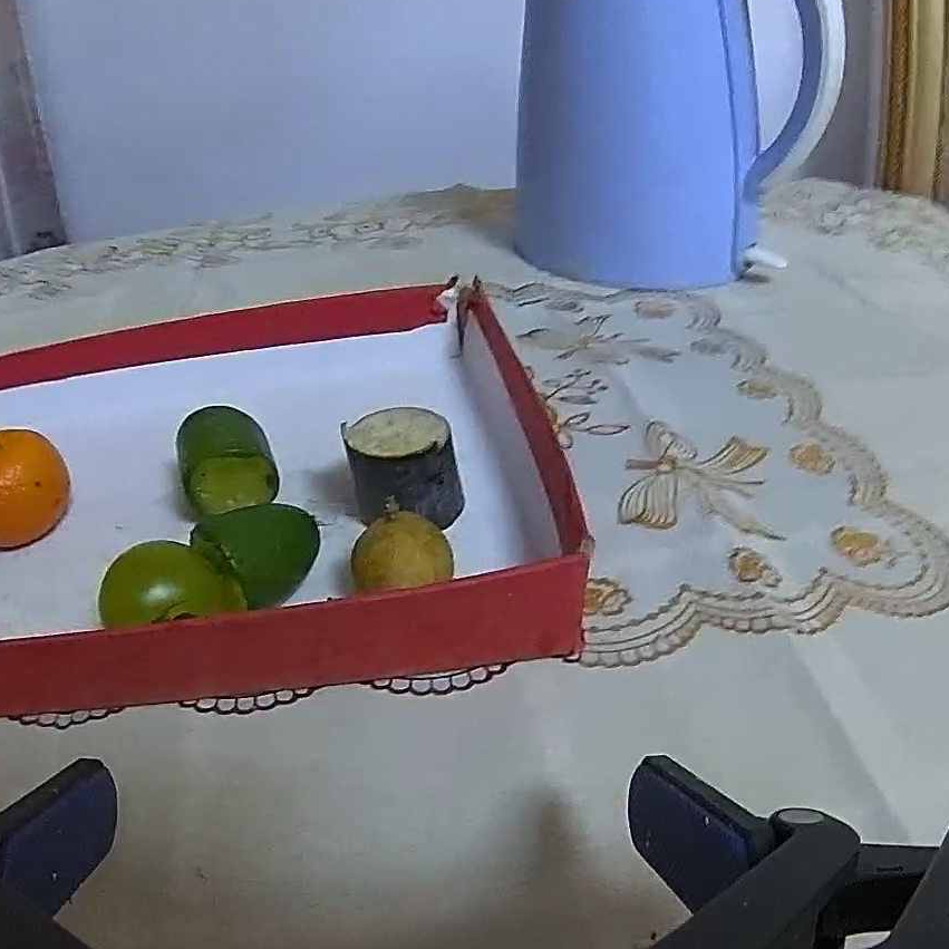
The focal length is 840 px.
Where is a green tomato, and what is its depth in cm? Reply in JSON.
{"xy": [155, 578], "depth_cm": 21.5}
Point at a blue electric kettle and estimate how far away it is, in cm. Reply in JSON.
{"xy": [645, 171], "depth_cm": 40.3}
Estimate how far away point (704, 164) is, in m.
0.40
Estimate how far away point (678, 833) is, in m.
0.11
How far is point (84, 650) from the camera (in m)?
0.20
